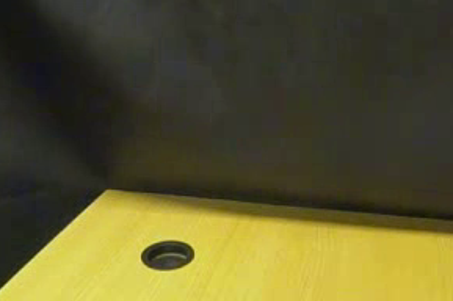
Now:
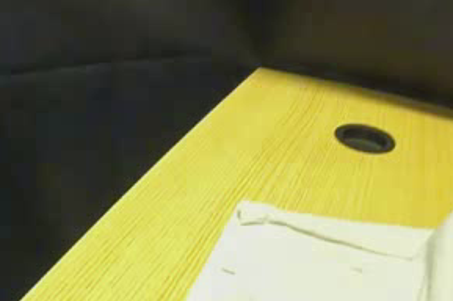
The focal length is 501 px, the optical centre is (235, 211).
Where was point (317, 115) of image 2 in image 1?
[134, 237]
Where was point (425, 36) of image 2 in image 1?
[218, 148]
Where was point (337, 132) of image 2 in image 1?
[144, 252]
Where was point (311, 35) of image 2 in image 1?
[138, 157]
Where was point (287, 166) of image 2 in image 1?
[88, 293]
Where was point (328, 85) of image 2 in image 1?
[161, 201]
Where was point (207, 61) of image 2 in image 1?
[55, 194]
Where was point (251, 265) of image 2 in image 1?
out of view
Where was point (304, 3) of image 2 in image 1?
[113, 135]
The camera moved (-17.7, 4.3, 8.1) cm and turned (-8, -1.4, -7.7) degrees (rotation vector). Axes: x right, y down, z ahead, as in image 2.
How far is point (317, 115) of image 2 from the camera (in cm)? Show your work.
Match in image 1: (134, 237)
Lens distortion: too large to triangulate
Estimated depth ≈ 47.2 cm
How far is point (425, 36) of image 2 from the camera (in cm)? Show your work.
Match in image 1: (218, 148)
Lens distortion: too large to triangulate
Estimated depth ≈ 44.2 cm
